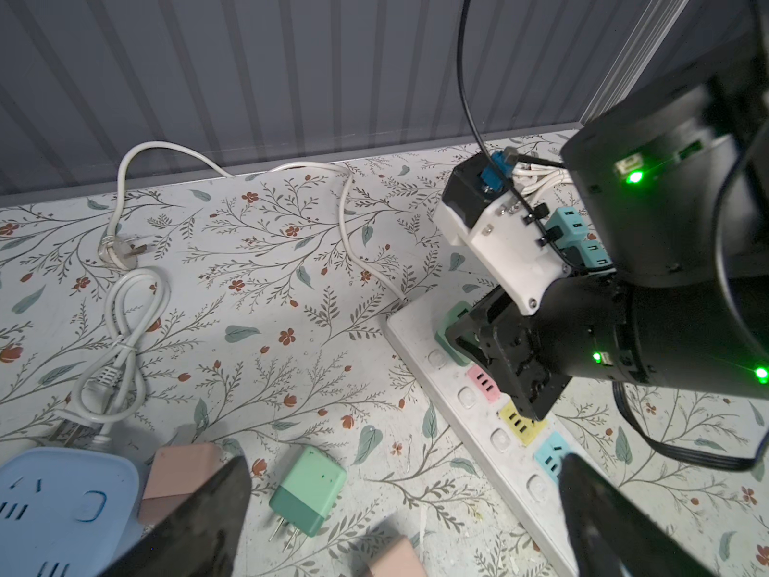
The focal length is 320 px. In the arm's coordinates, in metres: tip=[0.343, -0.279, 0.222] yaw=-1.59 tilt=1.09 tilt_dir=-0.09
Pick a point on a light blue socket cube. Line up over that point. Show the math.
Light blue socket cube: at (42, 504)
Spot straight below the gripper: (365, 516)
Error right in the picture ≈ -0.214 m
Error up in the picture ≈ 0.006 m
Picture right, in the arm's axes = (cos(yaw), sin(yaw)) = (cos(-1.59), sin(-1.59)) = (-0.019, -1.000)
Picture up, in the arm's axes = (-sin(yaw), cos(yaw)) = (1.000, -0.019)
Move = error right * picture right + error up * picture up = -0.214 * (-0.019, -1.000) + 0.006 * (1.000, -0.019) = (0.010, 0.214) m
Target = tip + move = (0.343, -0.279) + (0.010, 0.214) = (0.353, -0.065) m
Distance to move = sqrt(0.010^2 + 0.214^2) = 0.214 m
Already lined up (within 0.02 m)? 0.214 >= 0.02, so no
